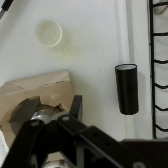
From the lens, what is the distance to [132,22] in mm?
349

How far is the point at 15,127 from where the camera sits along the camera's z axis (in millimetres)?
254

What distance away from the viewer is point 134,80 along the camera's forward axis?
30.4 centimetres

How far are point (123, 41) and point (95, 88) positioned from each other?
0.10 m

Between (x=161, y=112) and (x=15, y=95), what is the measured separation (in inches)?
13.81

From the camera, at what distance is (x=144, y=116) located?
0.42 meters

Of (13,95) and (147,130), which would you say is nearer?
(13,95)

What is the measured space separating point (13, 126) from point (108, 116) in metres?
0.19

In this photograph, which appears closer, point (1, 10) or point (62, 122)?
point (62, 122)

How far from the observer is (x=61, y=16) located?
28.8 centimetres

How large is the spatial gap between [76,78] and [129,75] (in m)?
0.10

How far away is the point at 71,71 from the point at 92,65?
4.0 cm

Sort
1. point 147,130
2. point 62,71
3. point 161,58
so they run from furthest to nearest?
1. point 147,130
2. point 161,58
3. point 62,71

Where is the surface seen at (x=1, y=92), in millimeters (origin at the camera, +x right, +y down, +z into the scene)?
(-114, 12, 247)

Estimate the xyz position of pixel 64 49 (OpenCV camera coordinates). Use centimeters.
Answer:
(-3.4, -6.1, 30.4)

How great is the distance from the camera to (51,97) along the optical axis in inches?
9.68

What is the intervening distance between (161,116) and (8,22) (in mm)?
395

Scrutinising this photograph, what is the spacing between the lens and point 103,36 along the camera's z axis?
1.010 ft

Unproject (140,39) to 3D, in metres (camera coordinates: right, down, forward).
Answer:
(0.121, -0.095, 0.362)

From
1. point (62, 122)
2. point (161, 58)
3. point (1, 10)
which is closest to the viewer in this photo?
point (62, 122)

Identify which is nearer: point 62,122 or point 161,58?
point 62,122

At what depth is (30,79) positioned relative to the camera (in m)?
0.30

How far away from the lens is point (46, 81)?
278 mm
